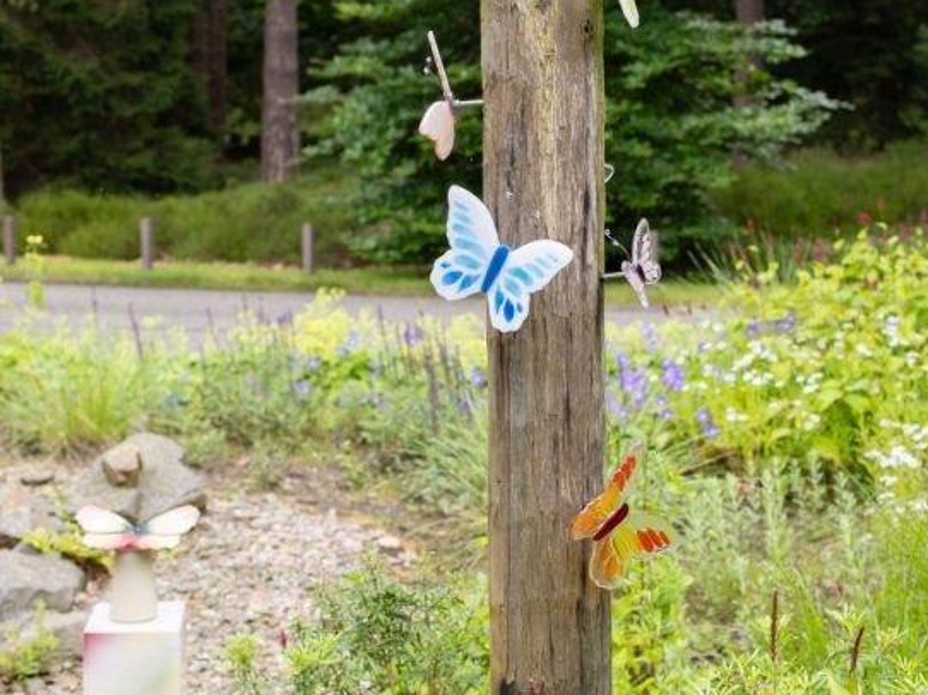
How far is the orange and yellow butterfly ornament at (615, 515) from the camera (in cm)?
250.4
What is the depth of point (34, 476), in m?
5.60
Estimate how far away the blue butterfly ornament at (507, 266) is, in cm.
239.9
